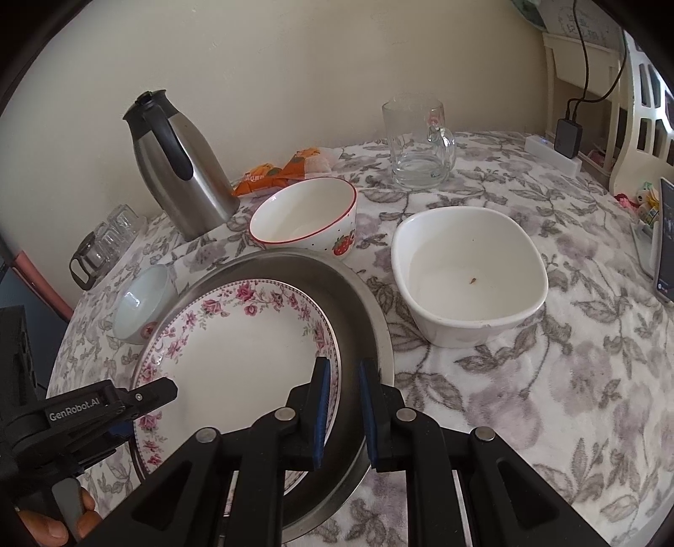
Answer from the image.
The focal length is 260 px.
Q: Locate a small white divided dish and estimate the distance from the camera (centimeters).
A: no small white divided dish visible
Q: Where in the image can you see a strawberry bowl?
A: (306, 217)
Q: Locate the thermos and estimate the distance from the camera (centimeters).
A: (177, 164), 25.5 cm
